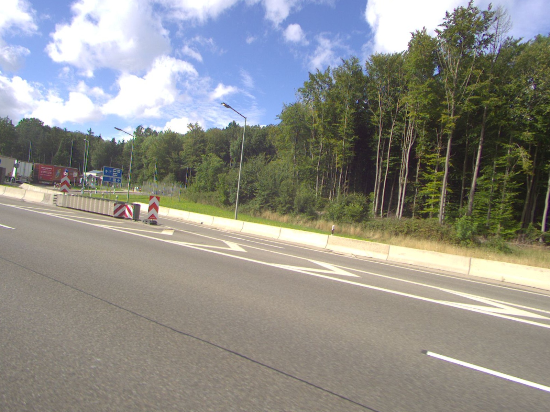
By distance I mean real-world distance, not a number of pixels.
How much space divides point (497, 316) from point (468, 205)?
5602 cm

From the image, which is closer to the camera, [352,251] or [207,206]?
[352,251]

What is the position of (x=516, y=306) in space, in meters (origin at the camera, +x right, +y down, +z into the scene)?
(5.99, 2.41, 8.35)

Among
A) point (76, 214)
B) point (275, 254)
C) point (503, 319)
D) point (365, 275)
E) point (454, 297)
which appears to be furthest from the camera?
point (76, 214)

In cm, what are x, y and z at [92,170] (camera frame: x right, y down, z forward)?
(-2497, -462, 4667)

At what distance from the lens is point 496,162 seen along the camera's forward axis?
48.3 metres

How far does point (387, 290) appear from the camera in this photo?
328 inches

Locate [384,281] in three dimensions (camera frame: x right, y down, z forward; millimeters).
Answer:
(3111, 2073, 9586)

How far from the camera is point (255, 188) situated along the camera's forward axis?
1767 inches

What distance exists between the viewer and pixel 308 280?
8266 millimetres

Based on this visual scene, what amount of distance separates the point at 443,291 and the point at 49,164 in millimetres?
76168

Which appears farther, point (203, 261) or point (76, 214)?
point (76, 214)

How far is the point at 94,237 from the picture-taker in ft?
36.5

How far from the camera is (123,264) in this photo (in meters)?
7.36

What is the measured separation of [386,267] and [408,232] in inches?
766

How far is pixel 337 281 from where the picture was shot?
878cm

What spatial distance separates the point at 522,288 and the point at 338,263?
6789 mm

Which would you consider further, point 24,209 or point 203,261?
point 24,209

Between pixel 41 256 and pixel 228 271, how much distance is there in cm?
391

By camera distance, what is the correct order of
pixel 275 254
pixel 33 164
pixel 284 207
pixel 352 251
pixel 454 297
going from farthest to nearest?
1. pixel 33 164
2. pixel 284 207
3. pixel 352 251
4. pixel 275 254
5. pixel 454 297

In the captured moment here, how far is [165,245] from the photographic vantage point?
1118 centimetres

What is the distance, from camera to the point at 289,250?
15697 mm

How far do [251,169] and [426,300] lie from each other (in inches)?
1552
